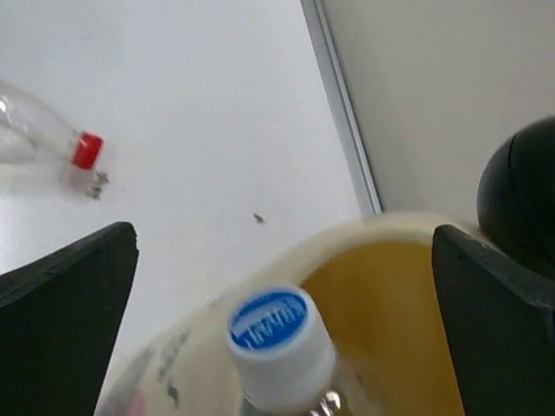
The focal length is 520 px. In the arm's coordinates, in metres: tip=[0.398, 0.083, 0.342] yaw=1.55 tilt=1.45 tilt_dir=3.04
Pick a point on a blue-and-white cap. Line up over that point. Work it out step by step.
Blue-and-white cap: at (281, 347)
Where the gripper would land: (55, 389)
Gap right in the picture ≈ 0.010 m
Gap up in the picture ≈ -0.027 m, ignoring height (the point only appears above the landing spot because of the viewpoint)
Picture right, in the arm's axes = (cos(yaw), sin(yaw)) = (cos(1.55), sin(1.55)) = (0.021, 1.000)
Picture up, in the arm's axes = (-sin(yaw), cos(yaw)) = (-1.000, 0.021)
Move = gap right × picture right + gap up × picture up = 0.010 × (0.021, 1.000) + (-0.027) × (-1.000, 0.021) = (0.027, 0.009) m
Target = tip + move = (0.398, 0.083) + (0.027, 0.009) = (0.425, 0.092) m
Length of the move = √(0.027² + 0.009²) = 0.028 m
Lined up before moving (within 0.02 m)? 0.028 ≥ 0.02, so no
